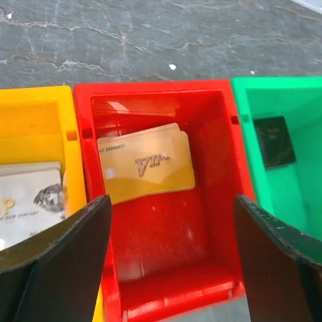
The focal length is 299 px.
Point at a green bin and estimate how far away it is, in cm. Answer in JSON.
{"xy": [320, 179], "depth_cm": 30.4}
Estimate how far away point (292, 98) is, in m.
0.283
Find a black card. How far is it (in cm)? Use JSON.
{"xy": [273, 141], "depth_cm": 31.7}
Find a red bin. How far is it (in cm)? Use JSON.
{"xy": [175, 276], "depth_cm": 26.2}
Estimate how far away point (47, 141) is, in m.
0.257
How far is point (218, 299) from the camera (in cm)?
23.7
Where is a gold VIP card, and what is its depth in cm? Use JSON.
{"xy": [146, 166], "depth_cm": 27.1}
